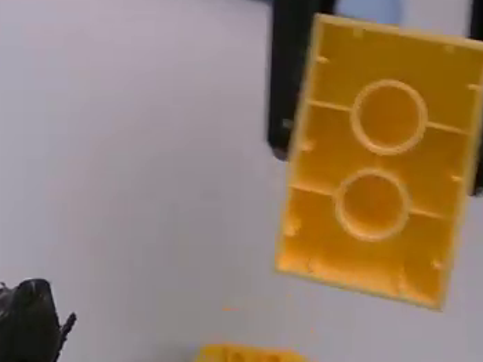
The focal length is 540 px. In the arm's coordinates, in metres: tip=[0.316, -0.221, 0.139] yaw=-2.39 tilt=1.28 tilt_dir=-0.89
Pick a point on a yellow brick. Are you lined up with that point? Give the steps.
Yellow brick: at (385, 160)
Where the gripper would land if lowered straight down: below the picture
Offset right in the picture ≈ 0.010 m
Offset up in the picture ≈ 0.019 m
Picture right, in the arm's axes = (cos(yaw), sin(yaw)) = (cos(-2.39), sin(-2.39)) = (-0.731, -0.683)
Picture up, in the arm's axes = (-sin(yaw), cos(yaw)) = (0.683, -0.731)
Move = offset right · picture right + offset up · picture up = 0.010 · (-0.731, -0.683) + 0.019 · (0.683, -0.731) = (0.006, -0.021) m
New position = tip + move = (0.316, -0.221) + (0.006, -0.021) = (0.322, -0.242) m
Distance to move = √(0.006² + (-0.021)²) = 0.022 m
Lined up (within 0.02 m)? 0.022 ≥ 0.02, so no
